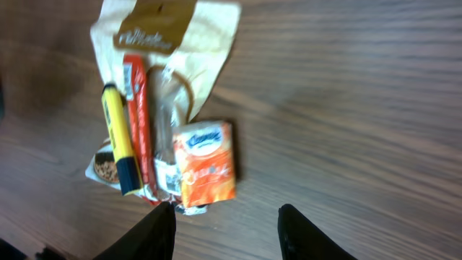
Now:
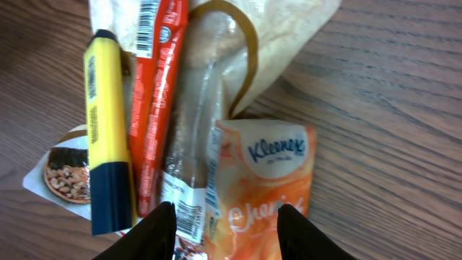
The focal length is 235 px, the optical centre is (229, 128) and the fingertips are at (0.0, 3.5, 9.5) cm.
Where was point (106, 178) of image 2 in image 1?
[123, 166]
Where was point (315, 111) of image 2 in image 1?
[235, 111]
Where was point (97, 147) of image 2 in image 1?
[117, 150]
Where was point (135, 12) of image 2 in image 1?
[121, 74]
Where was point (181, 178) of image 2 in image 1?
[163, 160]
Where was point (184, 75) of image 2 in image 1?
[154, 104]
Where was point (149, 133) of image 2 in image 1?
[140, 140]
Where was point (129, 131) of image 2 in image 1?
[132, 139]
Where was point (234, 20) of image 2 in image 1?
[169, 73]
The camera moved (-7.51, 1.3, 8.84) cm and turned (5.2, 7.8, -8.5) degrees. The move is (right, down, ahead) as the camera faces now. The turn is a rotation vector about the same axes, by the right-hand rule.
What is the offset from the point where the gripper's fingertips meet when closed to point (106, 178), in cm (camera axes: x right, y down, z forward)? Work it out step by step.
Same point in image 1: (123, 166)
Lens distortion: small
Corrected for the turn = (123, 166) rotated by (-5.2, -7.8, 8.5) degrees = (73, 172)
Disparity in x = 73 - 106 = -33 px
Pixels from centre = 73 - 229 = -156 px
Depth = (focal length · move right - pixels from centre · move ahead) / disparity = (235 · (-7.51) - (-156) · 8.84) / (-33) = (-1764.85 - (-1379.04)) / (-33) = -385.81 / (-33) = 11.7 cm
Right of the camera = (x - centre x) · depth / focal length = (106 - 229) · 11.7 / 235 = -6.1 cm
Down from the camera = (y - centre y) · depth / focal length = (178 - 128) · 11.7 / 235 = 2.5 cm
Offset = (right, down, depth) - fingertips = (-6.1, 2.5, 11.7) - (0.0, 3.5, 9.5) = (-6.1, -1.0, 2.2) cm
Would the fingertips close on that exact spot? no
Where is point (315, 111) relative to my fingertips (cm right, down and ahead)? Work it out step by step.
Same point in image 1: (235, 111)
Lens distortion: small
Corrected for the turn = (235, 111) rotated by (-5.2, -7.8, 8.5) degrees = (204, 131)
Disparity in x = 204 - 315 = -111 px
Pixels from centre = 204 - 229 = -25 px
Depth = (focal length · move right - pixels from centre · move ahead) / disparity = (235 · (-7.51) - (-25) · 8.84) / (-111) = (-1764.85 - (-221)) / (-111) = -1543.85 / (-111) = 13.9 cm
Right of the camera = (x - centre x) · depth / focal length = (315 - 229) · 13.9 / 235 = 5.1 cm
Down from the camera = (y - centre y) · depth / focal length = (111 - 128) · 13.9 / 235 = -1.0 cm
Offset = (right, down, depth) - fingertips = (5.1, -1.0, 13.9) - (0.0, 3.5, 9.5) = (5.1, -4.5, 4.4) cm
Would the fingertips close on that exact spot? no
